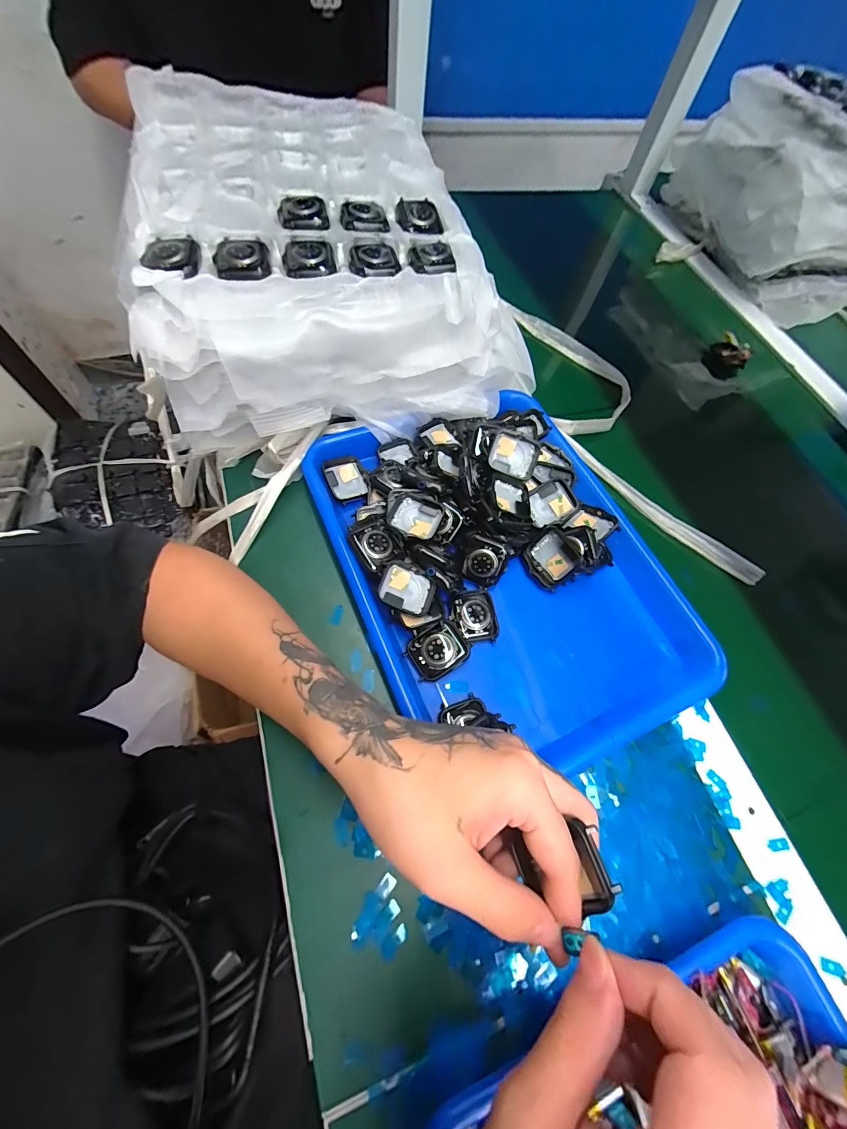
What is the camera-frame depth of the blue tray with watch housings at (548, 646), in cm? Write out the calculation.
Opposite edges: (362, 428), (562, 771)
Actual span parallel to the image plane ≈ 33.9 cm
Apparent span = √((562 − 362)² + (771 − 428)²) = 397 px
Focal length ≈ 400 px
Distance = focal length × actual span ÷ apparent span = 400 × 33.9 ÷ 397 = 34.2 cm
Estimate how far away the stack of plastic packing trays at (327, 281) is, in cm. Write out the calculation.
Opposite edges: (129, 341), (524, 341)
Actual span parallel to the image plane ≈ 39.9 cm
Apparent span = 524 − 129 = 395 px
Distance = focal length × actual span ÷ apparent span = 400 × 39.9 ÷ 395 = 40.4 cm
